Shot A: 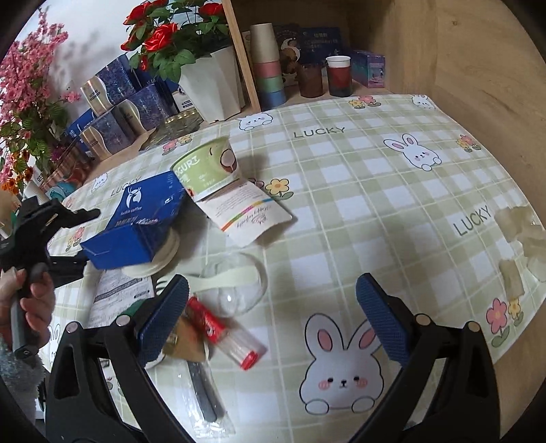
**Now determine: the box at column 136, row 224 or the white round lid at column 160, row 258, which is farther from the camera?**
the white round lid

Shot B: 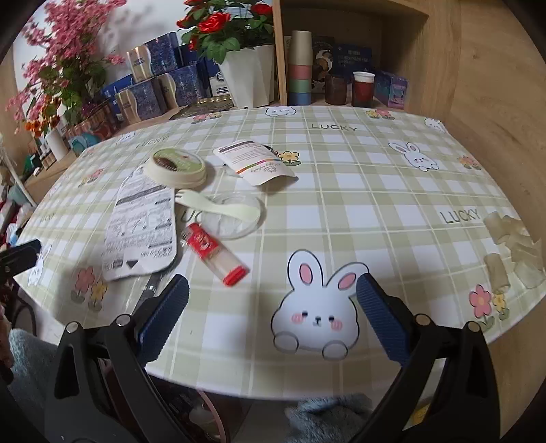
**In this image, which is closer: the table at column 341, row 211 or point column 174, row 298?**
point column 174, row 298

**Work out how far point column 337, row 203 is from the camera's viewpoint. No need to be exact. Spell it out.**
twenty-three centimetres

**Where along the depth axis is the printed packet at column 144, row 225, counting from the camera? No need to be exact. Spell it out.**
twenty-one centimetres

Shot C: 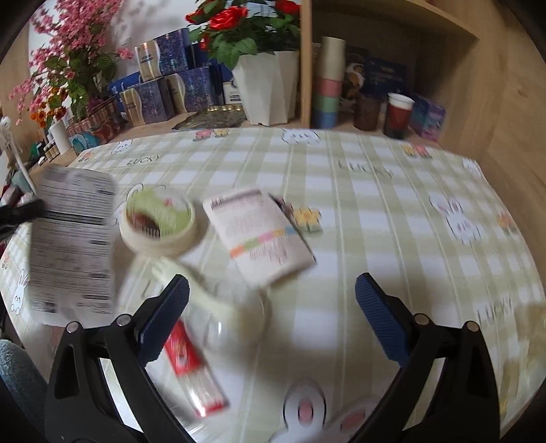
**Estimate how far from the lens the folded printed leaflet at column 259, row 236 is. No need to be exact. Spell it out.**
eighteen centimetres

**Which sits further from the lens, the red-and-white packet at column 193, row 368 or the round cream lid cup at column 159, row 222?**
the round cream lid cup

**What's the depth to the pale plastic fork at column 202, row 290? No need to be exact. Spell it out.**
seventeen centimetres

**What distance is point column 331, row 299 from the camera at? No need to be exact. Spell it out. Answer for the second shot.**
sixteen centimetres

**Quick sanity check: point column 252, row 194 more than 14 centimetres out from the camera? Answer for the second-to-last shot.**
yes

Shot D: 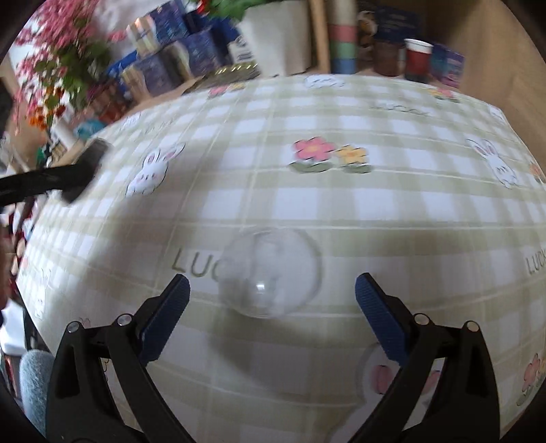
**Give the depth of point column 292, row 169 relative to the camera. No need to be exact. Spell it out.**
nineteen centimetres

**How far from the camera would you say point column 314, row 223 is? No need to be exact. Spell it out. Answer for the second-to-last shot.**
twenty-two centimetres

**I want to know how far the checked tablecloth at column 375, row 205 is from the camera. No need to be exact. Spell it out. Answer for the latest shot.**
fifteen centimetres

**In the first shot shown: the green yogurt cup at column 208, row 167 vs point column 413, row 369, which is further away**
the green yogurt cup at column 208, row 167

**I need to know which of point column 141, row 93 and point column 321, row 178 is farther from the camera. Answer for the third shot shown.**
point column 141, row 93

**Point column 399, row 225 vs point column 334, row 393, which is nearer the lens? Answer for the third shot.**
point column 334, row 393

